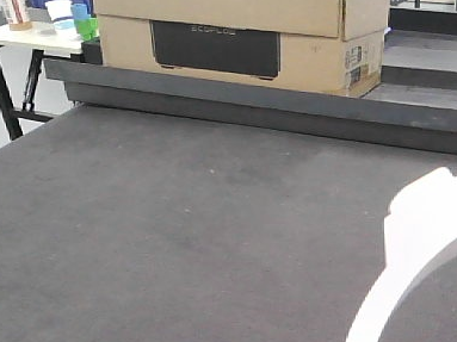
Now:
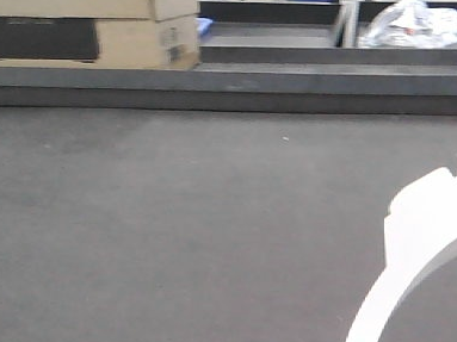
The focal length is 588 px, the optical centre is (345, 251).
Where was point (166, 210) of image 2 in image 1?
[329, 276]
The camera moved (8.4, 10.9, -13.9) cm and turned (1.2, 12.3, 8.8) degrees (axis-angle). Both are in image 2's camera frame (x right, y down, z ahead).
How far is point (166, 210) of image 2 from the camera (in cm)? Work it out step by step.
Same point in image 1: (329, 276)
Lens distortion: small
Corrected for the turn = (329, 276) rotated by (-1.2, -12.3, -8.8) degrees = (206, 301)
Disparity in y = 301 - 210 = 91 px
Pixels from centre = 301 - 251 = 50 px
Depth = (focal length * move down - pixels from centre * move ahead) / disparity = (588 * 10.9 - 50 * (-13.9)) / 91 = (6409.2 - (-695)) / 91 = 7104.2 / 91 = 78.1 cm
